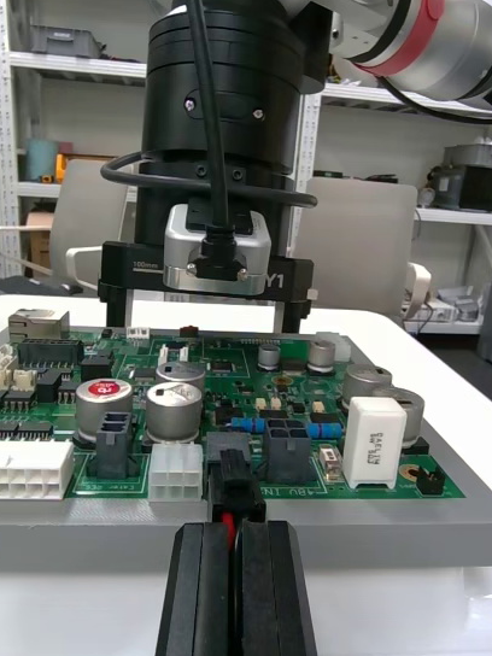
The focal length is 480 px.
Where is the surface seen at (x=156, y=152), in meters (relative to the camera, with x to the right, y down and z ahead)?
(-0.048, -0.093, 0.250)

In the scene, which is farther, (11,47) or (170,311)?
(11,47)

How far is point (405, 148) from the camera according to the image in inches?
107.35

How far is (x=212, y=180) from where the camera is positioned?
17.2 cm

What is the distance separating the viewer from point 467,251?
9.577 feet

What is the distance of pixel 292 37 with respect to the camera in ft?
0.780

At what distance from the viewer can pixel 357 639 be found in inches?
5.35

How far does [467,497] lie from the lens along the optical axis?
13.6cm

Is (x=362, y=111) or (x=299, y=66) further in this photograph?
(x=362, y=111)

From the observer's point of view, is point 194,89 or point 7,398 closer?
point 7,398

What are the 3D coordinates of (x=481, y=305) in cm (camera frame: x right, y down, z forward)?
(134.0, -12.7, 267.0)

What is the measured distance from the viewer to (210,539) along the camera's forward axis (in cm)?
9.7

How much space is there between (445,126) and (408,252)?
1437 mm

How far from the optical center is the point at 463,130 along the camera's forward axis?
8.901 feet

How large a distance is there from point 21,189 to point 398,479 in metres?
2.409

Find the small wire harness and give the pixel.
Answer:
(224, 519)

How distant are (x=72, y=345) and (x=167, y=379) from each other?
0.219 ft

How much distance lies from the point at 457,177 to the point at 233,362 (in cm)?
269.9
